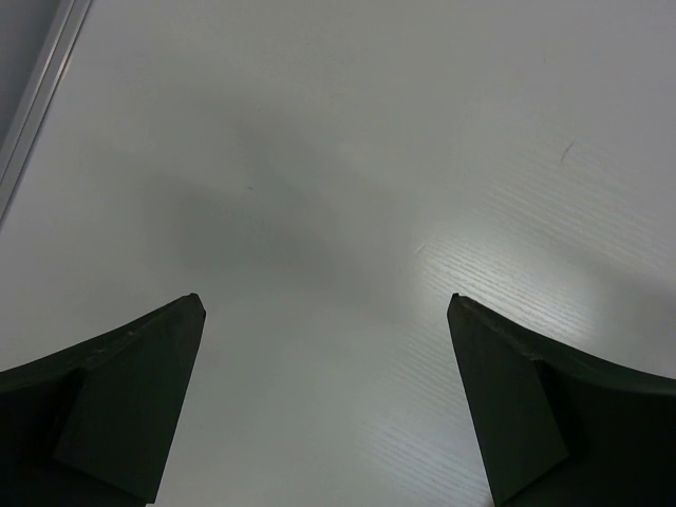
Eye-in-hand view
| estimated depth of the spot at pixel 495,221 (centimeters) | 28 |
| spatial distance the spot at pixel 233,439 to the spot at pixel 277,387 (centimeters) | 5 |
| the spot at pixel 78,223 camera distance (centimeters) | 30 |
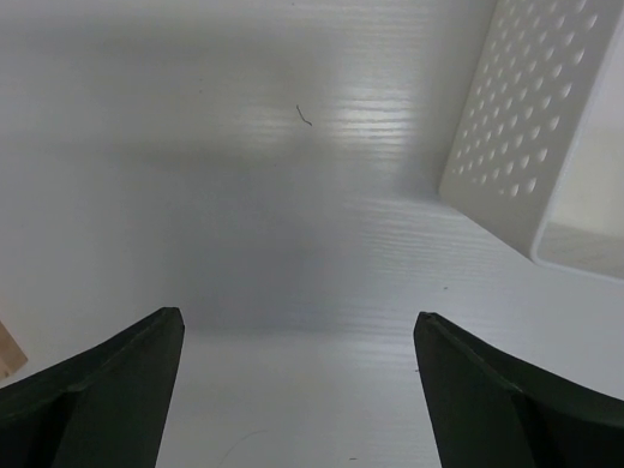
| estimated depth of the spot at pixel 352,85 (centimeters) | 21 |
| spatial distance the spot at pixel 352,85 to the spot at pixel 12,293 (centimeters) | 20 |
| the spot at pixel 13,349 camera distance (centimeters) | 24 |
